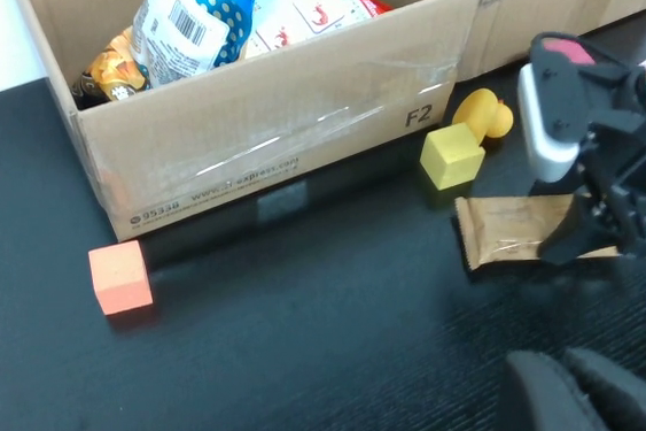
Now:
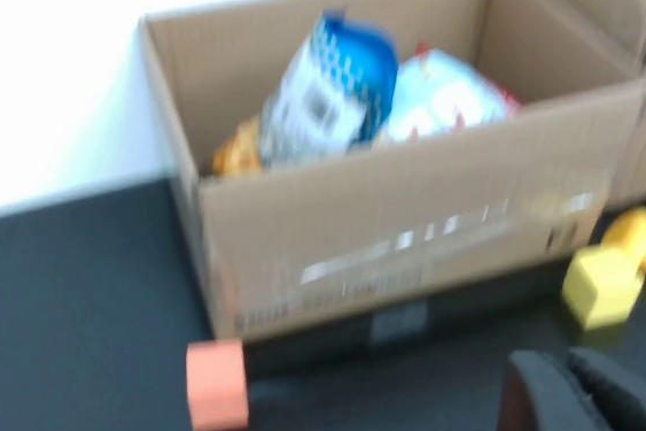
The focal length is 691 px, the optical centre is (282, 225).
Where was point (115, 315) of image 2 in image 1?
[17, 221]
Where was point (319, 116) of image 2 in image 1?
[187, 31]
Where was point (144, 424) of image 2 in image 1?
[58, 318]
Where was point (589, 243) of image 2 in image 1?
[444, 116]
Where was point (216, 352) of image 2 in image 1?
[116, 254]
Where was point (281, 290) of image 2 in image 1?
[170, 190]
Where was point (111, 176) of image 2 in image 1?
out of view
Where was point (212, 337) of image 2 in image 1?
[111, 232]
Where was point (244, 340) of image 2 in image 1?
[142, 237]
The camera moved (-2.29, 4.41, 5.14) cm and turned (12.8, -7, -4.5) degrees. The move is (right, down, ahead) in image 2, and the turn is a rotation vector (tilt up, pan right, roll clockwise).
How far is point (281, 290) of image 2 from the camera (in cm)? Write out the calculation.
In image 1: (170, 190)
Lens distortion: small
Corrected for the turn = (170, 190) rotated by (-12.8, 7, 4.5) degrees = (252, 340)
Shift in y = 340 - 290 = 50 px
Pixels from centre = 340 - 225 = 115 px
Depth = (focal length · move down - pixels from centre · move ahead) / shift = (691 · 4.41 - 115 · 5.14) / 50 = (3047.31 - 591.1) / 50 = 2456.21 / 50 = 49.1 cm
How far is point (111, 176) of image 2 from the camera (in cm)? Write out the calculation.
In image 1: out of view, so can't triangulate
Depth ≈ 64.7 cm
